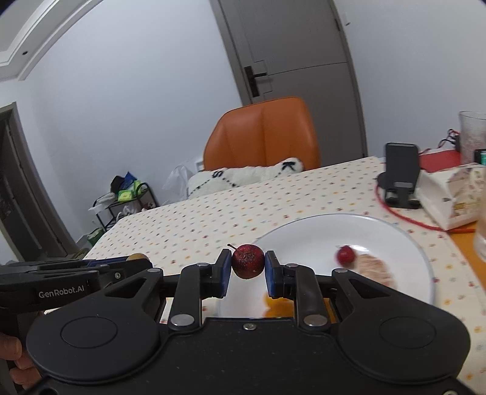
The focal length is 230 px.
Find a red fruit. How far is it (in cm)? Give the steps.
Position in the image: (248, 258)
Endpoints: (248, 244), (248, 279)
Size in pixels = 279 - 244 = 35 px
Real size ≈ 2.0 cm
Depth = focal length × real size / size in pixels = 230 × 2.0 / 35 = 13.1 cm
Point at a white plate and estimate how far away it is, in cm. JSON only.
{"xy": [309, 242], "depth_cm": 26.5}
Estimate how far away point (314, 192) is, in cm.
40.3
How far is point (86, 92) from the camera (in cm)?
148.8
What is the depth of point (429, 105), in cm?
67.4
